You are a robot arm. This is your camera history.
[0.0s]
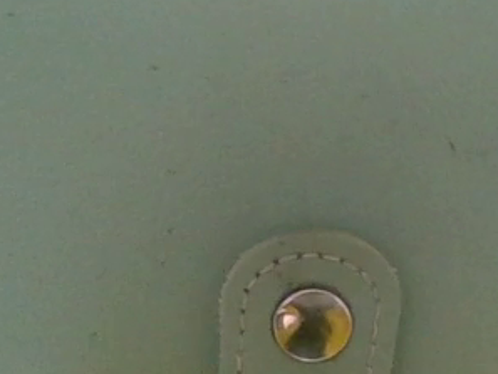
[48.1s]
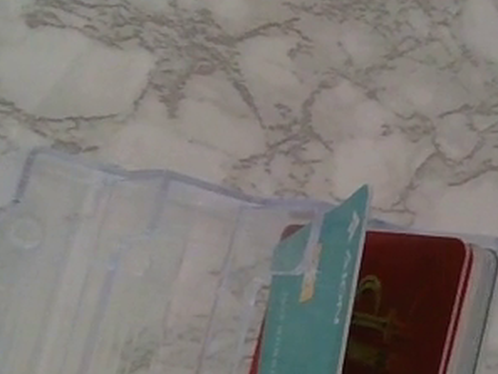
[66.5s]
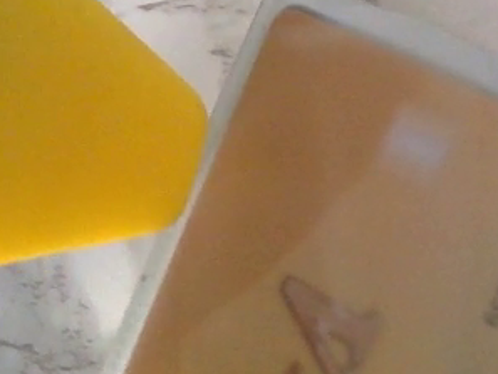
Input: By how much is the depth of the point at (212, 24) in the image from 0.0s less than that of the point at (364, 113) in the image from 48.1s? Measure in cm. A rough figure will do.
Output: 14 cm
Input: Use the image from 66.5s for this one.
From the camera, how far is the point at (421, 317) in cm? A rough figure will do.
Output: 8 cm
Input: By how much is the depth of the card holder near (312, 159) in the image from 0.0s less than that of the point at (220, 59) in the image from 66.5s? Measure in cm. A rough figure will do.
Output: 7 cm
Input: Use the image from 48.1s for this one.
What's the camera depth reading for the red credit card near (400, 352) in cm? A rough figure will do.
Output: 11 cm
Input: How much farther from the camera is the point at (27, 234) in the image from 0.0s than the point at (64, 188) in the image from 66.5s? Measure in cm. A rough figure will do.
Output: 2 cm
